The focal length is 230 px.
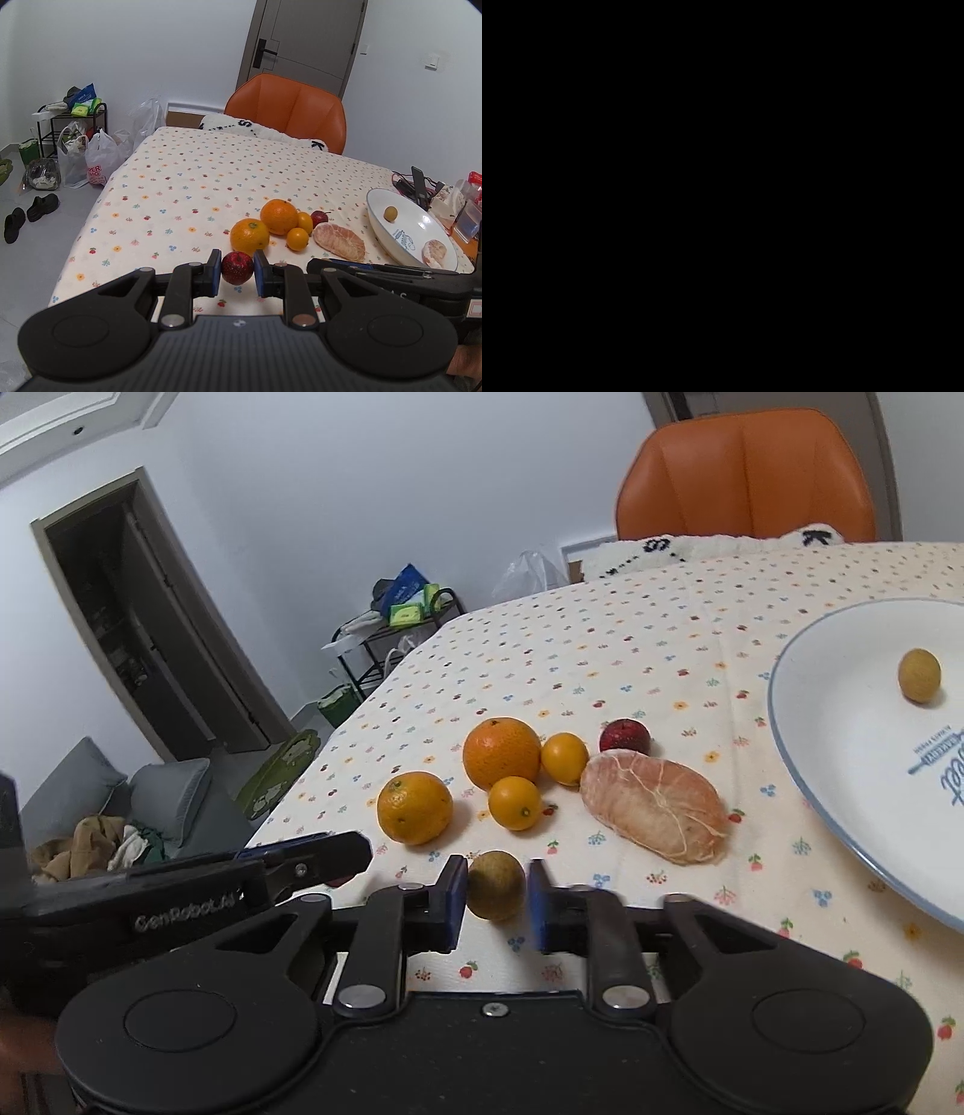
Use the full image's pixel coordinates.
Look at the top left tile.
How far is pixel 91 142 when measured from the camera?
113.5 cm

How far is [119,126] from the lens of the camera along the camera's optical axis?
5.205 feet

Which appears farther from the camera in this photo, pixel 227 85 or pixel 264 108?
pixel 227 85

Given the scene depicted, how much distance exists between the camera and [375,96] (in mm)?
1230

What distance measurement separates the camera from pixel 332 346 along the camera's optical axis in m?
0.04

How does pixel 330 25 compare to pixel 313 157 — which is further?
pixel 330 25

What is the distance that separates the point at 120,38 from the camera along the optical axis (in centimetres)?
116.5

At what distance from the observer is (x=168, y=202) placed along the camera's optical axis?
26.4cm

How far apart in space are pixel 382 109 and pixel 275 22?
98.1 cm

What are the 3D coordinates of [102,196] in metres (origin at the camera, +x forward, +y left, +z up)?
(0.246, 0.173, 0.006)

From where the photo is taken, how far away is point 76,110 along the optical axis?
1.22m

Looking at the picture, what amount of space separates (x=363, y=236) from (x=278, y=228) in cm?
14.8

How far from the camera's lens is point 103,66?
126.4 centimetres

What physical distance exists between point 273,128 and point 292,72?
38.85 inches

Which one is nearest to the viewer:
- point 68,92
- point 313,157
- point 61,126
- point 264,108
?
point 313,157

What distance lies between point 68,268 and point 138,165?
20.2cm

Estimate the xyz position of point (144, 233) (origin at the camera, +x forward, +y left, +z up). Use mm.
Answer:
(214, 97, -34)
